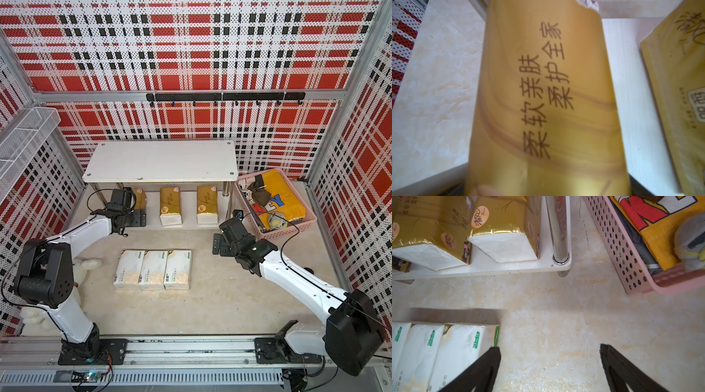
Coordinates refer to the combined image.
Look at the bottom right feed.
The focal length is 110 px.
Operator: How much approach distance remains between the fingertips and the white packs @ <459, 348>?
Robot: 72 millimetres.
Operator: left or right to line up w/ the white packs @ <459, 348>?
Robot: Left.
